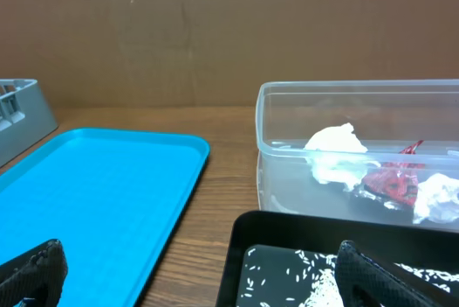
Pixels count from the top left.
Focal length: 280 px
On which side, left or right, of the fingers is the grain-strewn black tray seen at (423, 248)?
Right

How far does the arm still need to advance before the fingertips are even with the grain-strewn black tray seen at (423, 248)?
Roughly 12.7 centimetres

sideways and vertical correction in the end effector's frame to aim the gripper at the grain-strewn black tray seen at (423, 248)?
Right: 20.5 centimetres, down: 11.6 centimetres

